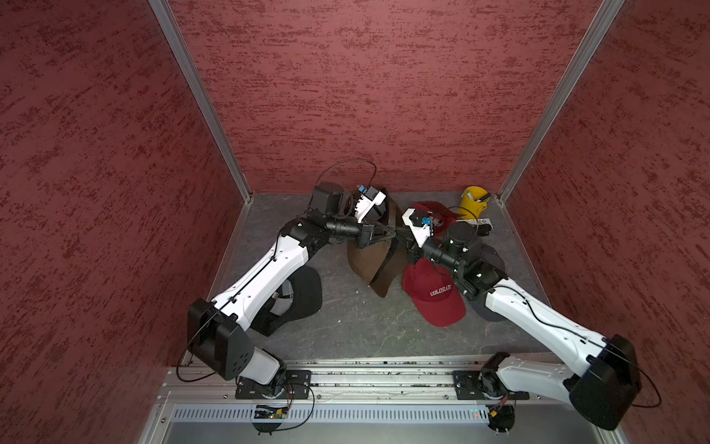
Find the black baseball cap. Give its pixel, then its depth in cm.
(299, 295), 90.1 cm
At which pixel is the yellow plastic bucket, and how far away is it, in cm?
(474, 199), 110.8 cm
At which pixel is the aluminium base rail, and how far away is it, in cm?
(419, 386), 76.7 cm
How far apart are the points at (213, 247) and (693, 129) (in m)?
1.366
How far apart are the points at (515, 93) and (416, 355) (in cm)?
91.5
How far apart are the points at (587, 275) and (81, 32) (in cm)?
137.4
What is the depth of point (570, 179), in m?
0.873
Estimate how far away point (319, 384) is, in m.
0.769
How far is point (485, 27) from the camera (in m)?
0.757
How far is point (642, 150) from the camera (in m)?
0.649
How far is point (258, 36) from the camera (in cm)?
77.4
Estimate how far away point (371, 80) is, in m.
0.861
